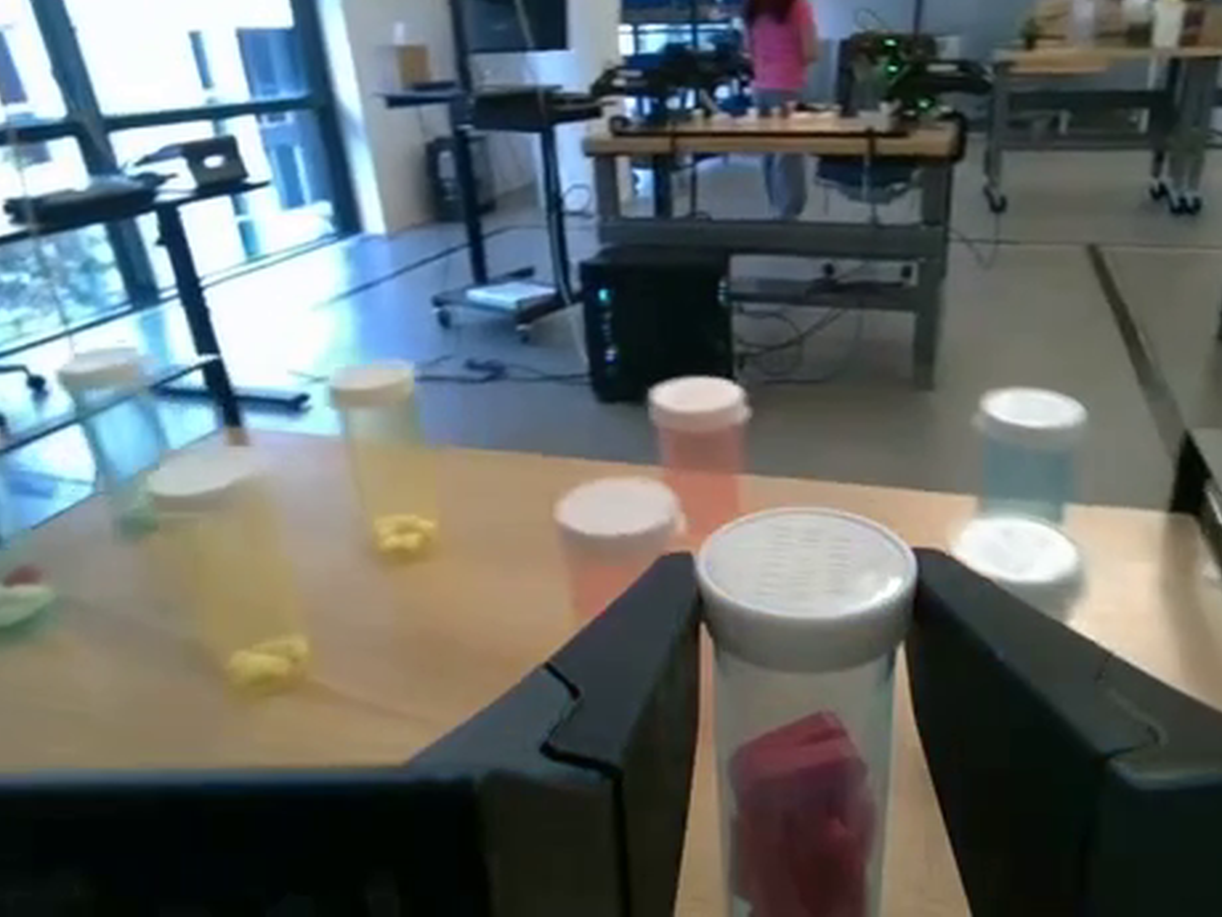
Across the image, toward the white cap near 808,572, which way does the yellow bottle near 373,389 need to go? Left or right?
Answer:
Right.
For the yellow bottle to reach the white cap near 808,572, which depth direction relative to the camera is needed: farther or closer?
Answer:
Closer.
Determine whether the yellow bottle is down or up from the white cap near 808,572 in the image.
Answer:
Up.
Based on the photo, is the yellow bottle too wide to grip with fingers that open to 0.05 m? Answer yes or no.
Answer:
No.
